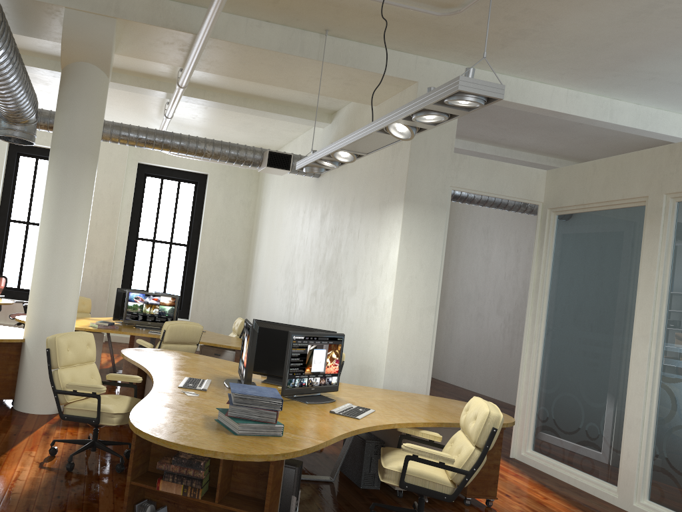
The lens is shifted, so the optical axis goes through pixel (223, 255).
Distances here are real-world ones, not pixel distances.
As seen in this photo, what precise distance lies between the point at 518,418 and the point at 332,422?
3977 mm

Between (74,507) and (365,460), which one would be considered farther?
(365,460)

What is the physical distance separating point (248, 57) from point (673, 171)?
4302 millimetres

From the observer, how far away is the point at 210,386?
486cm

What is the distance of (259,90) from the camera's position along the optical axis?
8636 millimetres

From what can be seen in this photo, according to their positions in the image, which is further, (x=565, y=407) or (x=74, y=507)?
(x=565, y=407)

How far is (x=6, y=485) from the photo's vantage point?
4.14 metres

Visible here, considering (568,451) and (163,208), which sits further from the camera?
(163,208)

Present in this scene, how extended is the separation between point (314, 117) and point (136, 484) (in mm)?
7071

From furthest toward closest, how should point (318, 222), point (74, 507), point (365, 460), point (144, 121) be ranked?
1. point (144, 121)
2. point (318, 222)
3. point (365, 460)
4. point (74, 507)

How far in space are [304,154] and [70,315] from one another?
18.8ft

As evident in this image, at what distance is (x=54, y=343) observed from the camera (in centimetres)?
474

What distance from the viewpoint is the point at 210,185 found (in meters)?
13.3

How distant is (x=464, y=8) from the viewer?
5.45m

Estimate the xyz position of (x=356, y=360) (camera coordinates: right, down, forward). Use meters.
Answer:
(1.65, 1.29, 7.28)

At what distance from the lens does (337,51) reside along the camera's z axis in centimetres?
652

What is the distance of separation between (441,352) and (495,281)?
2.33 metres

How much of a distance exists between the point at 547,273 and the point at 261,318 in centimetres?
581

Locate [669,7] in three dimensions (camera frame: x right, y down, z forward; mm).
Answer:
(3831, -2137, 5073)

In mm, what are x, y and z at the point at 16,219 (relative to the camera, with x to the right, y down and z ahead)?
(-6512, -1165, 18609)

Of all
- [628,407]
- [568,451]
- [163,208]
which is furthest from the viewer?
[163,208]

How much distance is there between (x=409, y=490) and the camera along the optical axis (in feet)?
12.9

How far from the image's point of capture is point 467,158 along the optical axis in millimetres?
6820
